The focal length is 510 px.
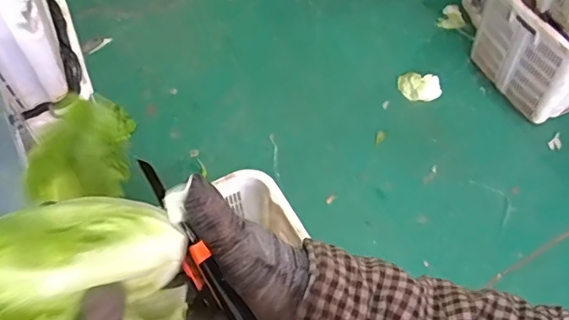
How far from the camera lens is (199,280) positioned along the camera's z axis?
1.101 feet

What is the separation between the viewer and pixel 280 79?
192.1 cm

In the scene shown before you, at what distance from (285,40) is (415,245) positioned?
0.926m

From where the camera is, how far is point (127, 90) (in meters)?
1.903

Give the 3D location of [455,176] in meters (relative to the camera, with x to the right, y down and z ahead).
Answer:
(0.575, 0.056, 1.732)

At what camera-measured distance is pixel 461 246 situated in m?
1.538

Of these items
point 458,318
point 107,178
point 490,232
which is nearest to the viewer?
point 458,318

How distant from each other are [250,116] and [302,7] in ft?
1.760

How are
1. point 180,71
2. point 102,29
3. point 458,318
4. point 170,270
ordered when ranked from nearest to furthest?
point 170,270 < point 458,318 < point 180,71 < point 102,29

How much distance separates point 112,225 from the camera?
267 millimetres

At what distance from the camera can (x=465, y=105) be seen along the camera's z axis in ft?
6.140

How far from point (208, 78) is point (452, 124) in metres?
0.888

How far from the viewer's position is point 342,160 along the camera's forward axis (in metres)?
1.719

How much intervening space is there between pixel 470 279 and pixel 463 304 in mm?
1230

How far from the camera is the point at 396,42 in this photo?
6.734ft

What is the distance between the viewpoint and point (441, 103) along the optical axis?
1.874 m

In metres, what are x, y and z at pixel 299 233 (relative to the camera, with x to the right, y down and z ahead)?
(0.034, 0.169, 1.163)

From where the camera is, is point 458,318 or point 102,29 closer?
point 458,318

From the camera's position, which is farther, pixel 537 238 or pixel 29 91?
pixel 537 238

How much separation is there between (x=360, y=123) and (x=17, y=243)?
1.630 meters

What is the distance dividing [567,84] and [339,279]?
5.518 feet

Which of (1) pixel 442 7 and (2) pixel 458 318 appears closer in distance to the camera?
(2) pixel 458 318

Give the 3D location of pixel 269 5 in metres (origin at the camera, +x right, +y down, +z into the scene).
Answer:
(-0.059, -0.595, 2.032)
